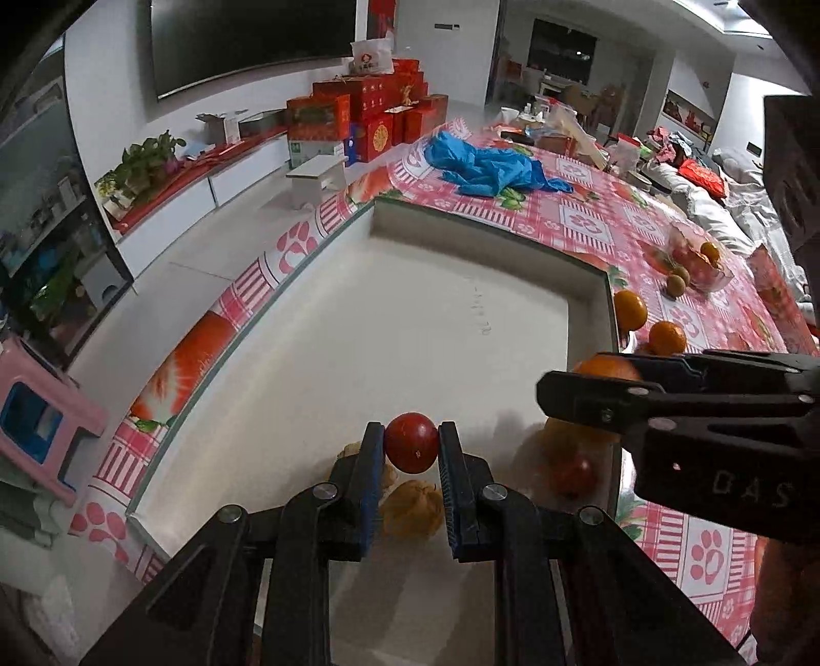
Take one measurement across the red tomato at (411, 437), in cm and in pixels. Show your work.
Physical span ≈ 2.3 cm
Edge pixels: (411, 412), (411, 473)
Apparent span = 473 − 412 = 61 px
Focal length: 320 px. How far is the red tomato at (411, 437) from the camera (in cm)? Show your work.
Depth = focal length × physical span / apparent span = 320 × 2.3 / 61 = 12.1 cm
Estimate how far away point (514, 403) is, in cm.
17.9
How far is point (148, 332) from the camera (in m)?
0.851
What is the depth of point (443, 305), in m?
0.223
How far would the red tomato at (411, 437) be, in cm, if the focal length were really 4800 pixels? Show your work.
Depth = focal length × physical span / apparent span = 4800 × 2.3 / 61 = 181.0 cm
